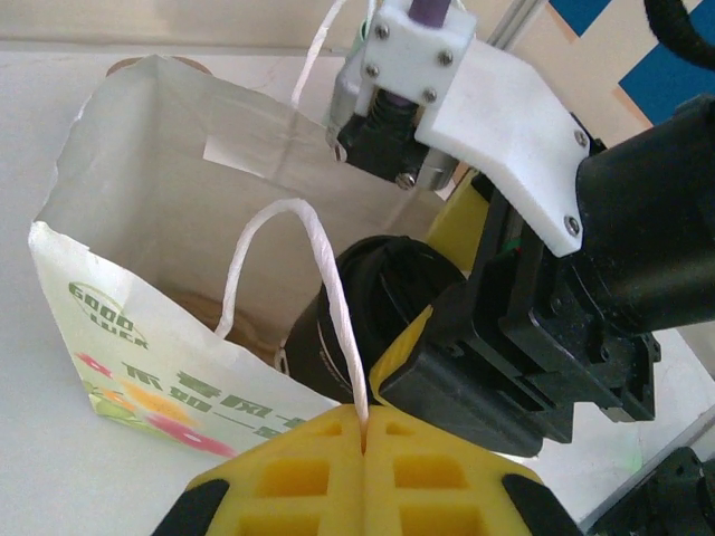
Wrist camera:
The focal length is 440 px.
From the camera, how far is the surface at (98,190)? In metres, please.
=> 0.207 m
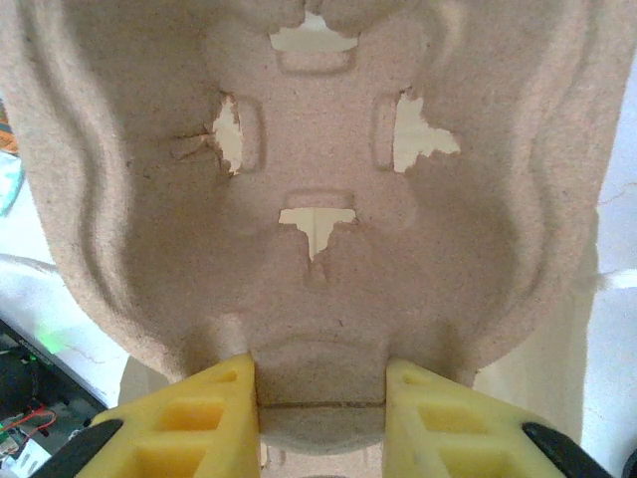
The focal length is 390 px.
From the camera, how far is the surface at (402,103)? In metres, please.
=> 0.104 m
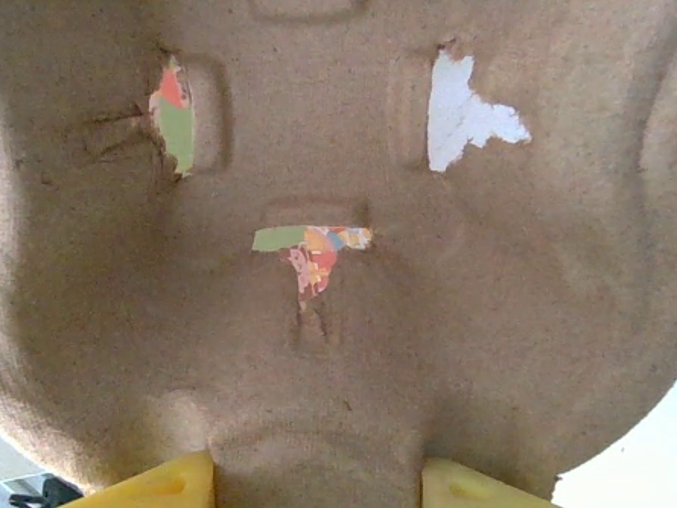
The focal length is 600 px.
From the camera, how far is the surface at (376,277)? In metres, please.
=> 0.104 m
